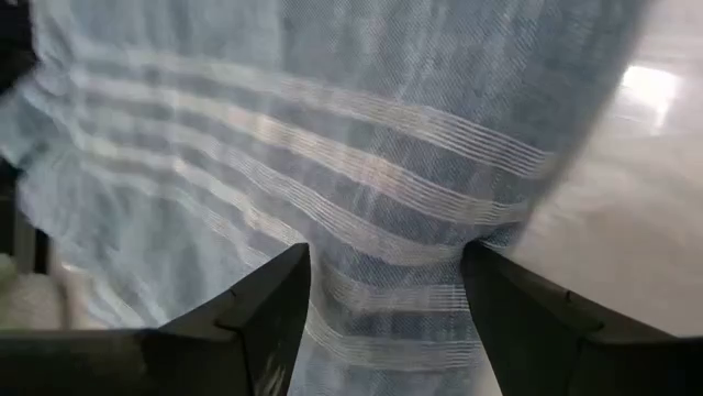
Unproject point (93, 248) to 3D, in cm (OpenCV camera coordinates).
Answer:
(-19.6, 3.6, 26.6)

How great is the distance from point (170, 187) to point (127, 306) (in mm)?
98

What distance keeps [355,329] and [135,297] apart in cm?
18.1

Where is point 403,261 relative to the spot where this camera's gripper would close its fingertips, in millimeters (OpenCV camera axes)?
(5, 0, 1)

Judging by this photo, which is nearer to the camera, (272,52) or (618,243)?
(618,243)

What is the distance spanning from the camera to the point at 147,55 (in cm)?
20.3

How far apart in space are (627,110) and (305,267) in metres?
0.09

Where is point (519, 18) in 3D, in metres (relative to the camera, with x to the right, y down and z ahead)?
(0.041, -0.045, 0.088)

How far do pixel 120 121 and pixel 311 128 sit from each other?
0.17 m

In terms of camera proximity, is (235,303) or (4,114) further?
(4,114)

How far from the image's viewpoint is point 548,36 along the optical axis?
3.42 inches

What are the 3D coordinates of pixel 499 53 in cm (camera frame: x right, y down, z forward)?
(3.8, -3.8, 9.1)

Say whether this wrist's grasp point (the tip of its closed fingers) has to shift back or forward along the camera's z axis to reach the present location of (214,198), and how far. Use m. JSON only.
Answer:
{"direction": "forward", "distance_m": 0.063}

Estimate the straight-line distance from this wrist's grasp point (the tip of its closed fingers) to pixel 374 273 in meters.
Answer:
0.008

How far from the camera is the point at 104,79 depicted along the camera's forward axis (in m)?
0.24

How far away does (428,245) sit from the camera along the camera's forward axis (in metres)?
0.11

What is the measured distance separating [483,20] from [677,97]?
0.153ft

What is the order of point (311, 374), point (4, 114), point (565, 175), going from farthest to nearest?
point (4, 114) > point (311, 374) > point (565, 175)

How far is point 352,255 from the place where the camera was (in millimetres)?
117

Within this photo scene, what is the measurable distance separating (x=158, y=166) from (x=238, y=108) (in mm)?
83

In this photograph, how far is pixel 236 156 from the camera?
0.522 feet

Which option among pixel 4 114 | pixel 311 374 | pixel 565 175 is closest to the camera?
pixel 565 175

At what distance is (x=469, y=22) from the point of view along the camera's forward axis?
95mm

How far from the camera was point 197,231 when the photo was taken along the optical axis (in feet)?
0.61

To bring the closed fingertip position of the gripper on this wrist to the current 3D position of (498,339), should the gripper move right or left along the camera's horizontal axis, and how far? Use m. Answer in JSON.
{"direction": "right", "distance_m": 0.024}

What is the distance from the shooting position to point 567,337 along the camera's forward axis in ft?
0.20

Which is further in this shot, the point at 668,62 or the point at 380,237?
the point at 380,237
